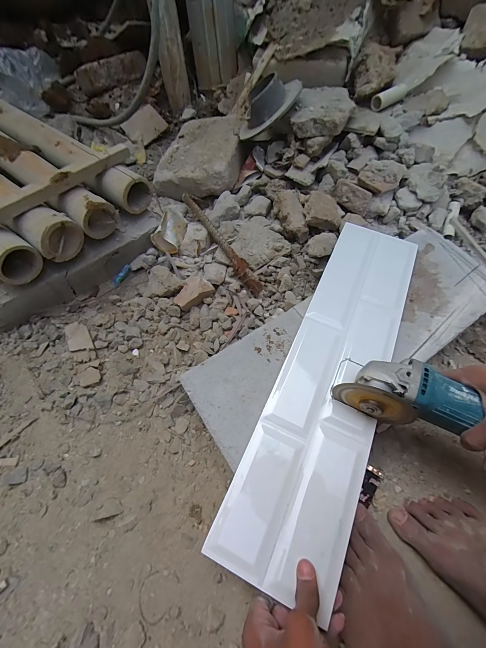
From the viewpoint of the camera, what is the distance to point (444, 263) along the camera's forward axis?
552 mm

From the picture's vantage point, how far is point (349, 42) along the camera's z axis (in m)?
0.676

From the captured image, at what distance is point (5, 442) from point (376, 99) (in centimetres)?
100.3

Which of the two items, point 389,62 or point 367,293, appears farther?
point 389,62

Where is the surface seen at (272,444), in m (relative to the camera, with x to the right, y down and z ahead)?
(0.039, 0.160, 0.371)

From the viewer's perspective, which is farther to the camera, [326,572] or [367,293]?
[367,293]

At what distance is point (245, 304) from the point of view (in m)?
0.550

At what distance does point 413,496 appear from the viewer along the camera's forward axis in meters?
0.422

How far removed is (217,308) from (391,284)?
0.331 metres

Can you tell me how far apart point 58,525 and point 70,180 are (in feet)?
1.800

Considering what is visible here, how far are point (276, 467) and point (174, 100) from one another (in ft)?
3.389

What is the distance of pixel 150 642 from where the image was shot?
1.037 ft

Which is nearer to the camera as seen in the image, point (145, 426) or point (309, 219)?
point (145, 426)

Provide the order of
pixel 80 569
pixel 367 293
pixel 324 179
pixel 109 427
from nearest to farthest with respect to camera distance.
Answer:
1. pixel 80 569
2. pixel 109 427
3. pixel 367 293
4. pixel 324 179

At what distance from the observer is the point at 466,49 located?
0.668 m

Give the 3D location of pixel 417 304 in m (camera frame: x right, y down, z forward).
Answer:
(0.316, -0.036, 0.503)

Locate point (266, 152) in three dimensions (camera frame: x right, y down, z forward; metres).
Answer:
(0.059, -0.429, 0.696)

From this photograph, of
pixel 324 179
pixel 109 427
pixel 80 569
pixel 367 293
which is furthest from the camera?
pixel 324 179

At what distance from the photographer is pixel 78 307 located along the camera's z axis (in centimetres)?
56.9

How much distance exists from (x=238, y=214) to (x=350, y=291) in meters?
0.330

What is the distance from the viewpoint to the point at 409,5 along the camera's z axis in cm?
68.1

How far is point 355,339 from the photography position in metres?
0.449

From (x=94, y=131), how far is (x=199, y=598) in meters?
1.083
